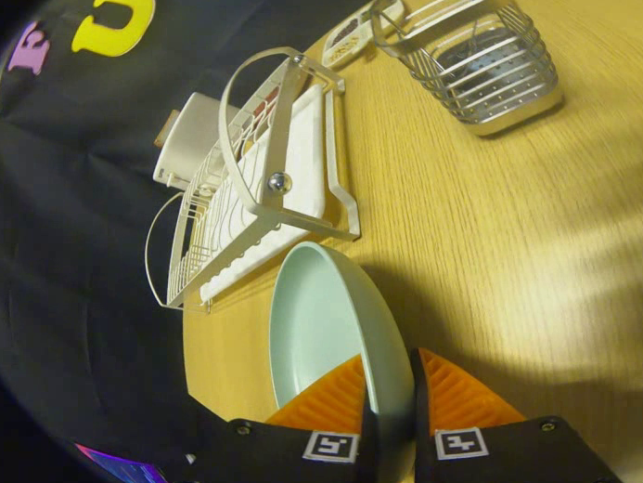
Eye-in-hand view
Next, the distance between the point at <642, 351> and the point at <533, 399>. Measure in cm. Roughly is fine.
6 centimeters.
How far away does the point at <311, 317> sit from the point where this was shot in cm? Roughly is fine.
23 centimeters.
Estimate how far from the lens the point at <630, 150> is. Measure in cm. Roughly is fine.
8 centimeters.
